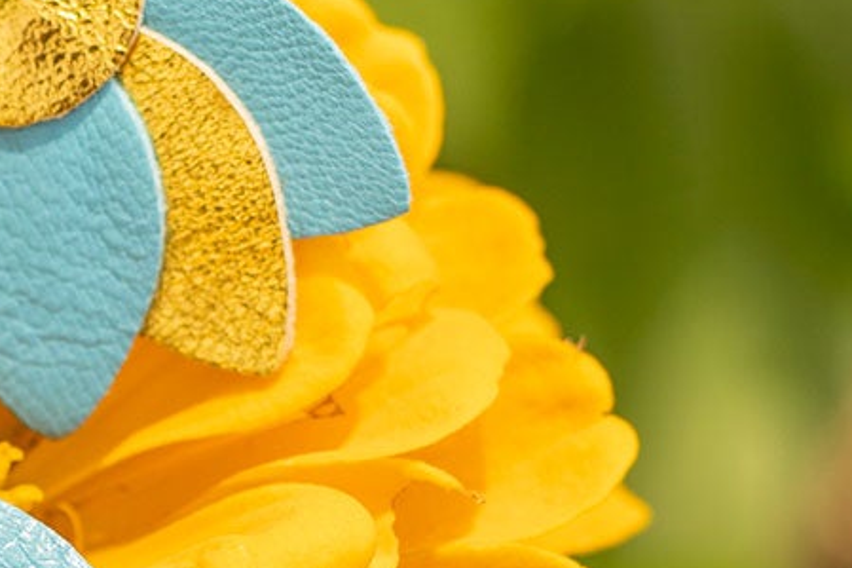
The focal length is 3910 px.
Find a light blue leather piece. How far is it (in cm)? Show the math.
Position in the image: (42, 251)
Opposite edges: (38, 128), (50, 434)
Size in pixels = sqrt((50 - 38)^2 + (434 - 128)^2) = 306 px
Actual size ≈ 1.7 cm
Distance from the camera = focal length * actual size / size in pixels = 3910 * 1.7 / 306 = 21.7 cm
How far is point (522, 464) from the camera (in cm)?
22.3
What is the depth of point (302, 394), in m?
0.22
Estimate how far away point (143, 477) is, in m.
0.23
